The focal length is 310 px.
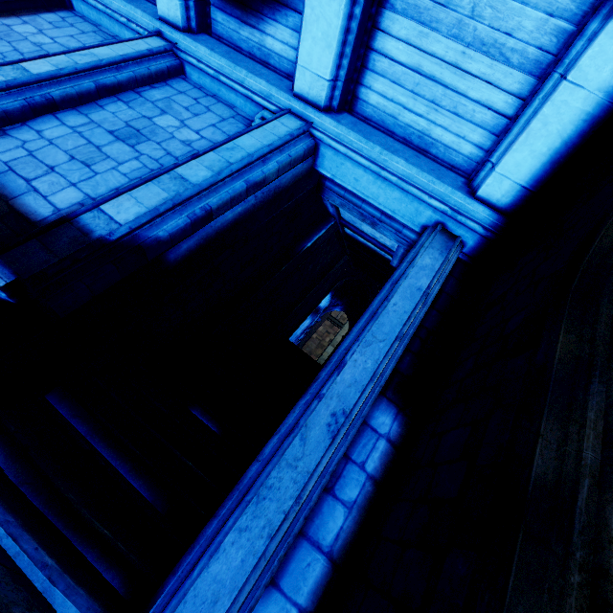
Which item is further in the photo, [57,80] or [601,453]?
[57,80]

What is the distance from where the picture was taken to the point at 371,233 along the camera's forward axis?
7.41 m

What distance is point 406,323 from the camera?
3.59 m

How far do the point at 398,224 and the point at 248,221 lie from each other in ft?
8.79

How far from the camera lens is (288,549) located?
7.80ft

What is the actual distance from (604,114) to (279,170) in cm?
380

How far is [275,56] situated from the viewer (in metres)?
5.32

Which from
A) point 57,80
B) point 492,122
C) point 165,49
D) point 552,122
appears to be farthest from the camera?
point 165,49

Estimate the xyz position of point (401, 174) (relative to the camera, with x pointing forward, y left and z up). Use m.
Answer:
(4.68, -1.46, 2.01)

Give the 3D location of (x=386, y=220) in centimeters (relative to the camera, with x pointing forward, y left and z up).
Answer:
(561, -146, 157)

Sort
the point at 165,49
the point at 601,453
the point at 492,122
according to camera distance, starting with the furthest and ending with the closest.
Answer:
the point at 165,49, the point at 492,122, the point at 601,453

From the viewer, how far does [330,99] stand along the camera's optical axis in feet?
15.9

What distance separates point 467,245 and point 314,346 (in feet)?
55.0

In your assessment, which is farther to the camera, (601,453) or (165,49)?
(165,49)

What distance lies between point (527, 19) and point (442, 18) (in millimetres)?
950

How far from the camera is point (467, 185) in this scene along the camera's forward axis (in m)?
4.59

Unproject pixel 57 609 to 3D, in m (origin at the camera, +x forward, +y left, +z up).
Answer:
(1.92, 1.56, -1.90)

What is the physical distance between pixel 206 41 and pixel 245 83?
1218 millimetres

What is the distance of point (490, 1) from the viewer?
3488 mm

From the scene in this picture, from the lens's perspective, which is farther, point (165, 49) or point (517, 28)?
point (165, 49)

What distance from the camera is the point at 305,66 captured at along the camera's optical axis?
4633 millimetres

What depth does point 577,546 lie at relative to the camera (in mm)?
1232

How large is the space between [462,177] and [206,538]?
17.7 ft
